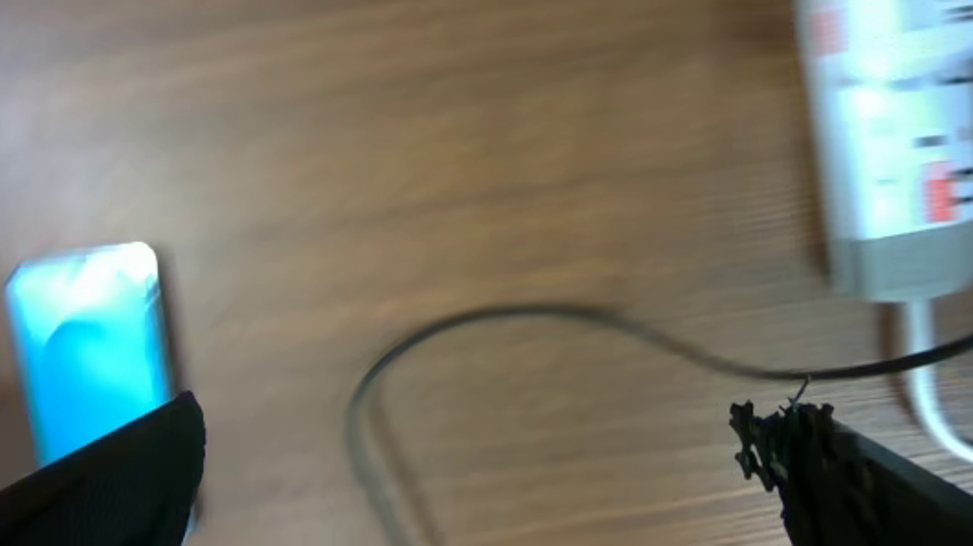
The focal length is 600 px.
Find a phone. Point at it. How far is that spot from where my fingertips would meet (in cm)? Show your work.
Where the fingertips would meet: pixel (489, 433), depth ≈ 9.5 cm
Phone: pixel (83, 295), depth ≈ 28.0 cm
Ahead = object depth - fingertip depth = 28.0 - 9.5 = 18.5 cm
Right of the fingertips ≈ -19.4 cm
Down from the fingertips ≈ 0.4 cm
Straight-line distance = √(ahead² + right² + down²) = √(18.5² + (-19.4)² + 0.4²) = 26.8 cm
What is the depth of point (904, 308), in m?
0.30
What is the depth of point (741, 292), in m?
0.29
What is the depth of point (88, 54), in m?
0.28
